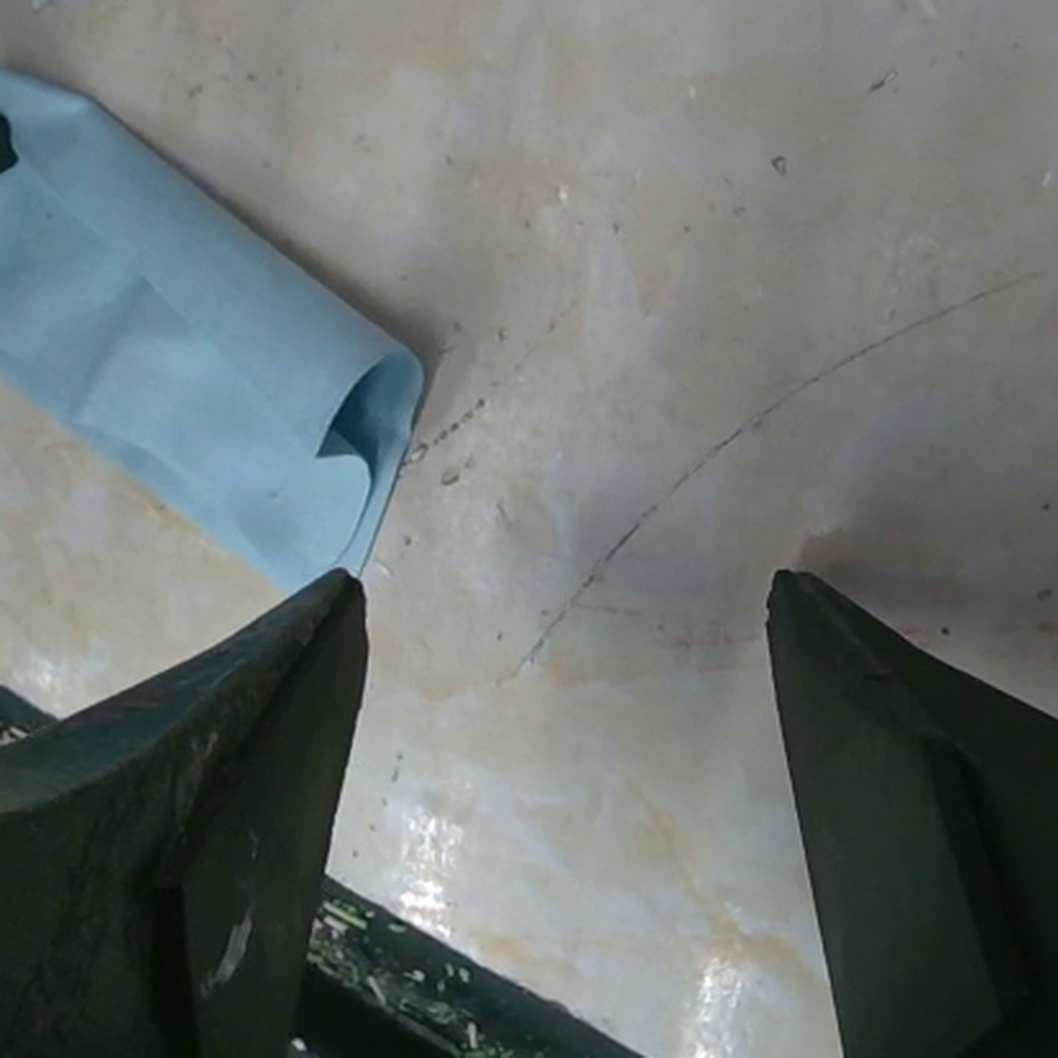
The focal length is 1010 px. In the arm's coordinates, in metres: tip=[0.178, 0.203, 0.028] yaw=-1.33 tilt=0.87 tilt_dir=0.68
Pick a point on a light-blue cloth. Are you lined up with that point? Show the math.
Light-blue cloth: pixel (134, 310)
Where the gripper would land, going straight down: (628, 562)
Offset right in the image ≈ -0.108 m
Offset up in the image ≈ 0.042 m
Image right, in the arm's axes = (cos(yaw), sin(yaw)) = (cos(-1.33), sin(-1.33)) = (0.238, -0.971)
Image up, in the arm's axes = (-sin(yaw), cos(yaw)) = (0.971, 0.238)
Move = offset right × image right + offset up × image up = -0.108 × (0.238, -0.971) + 0.042 × (0.971, 0.238) = (0.015, 0.115) m
Target = tip + move = (0.178, 0.203) + (0.015, 0.115) = (0.193, 0.318) m
Distance to move = √(0.015² + 0.115²) = 0.116 m
Lined up (within 0.02 m)? 0.116 ≥ 0.02, so no
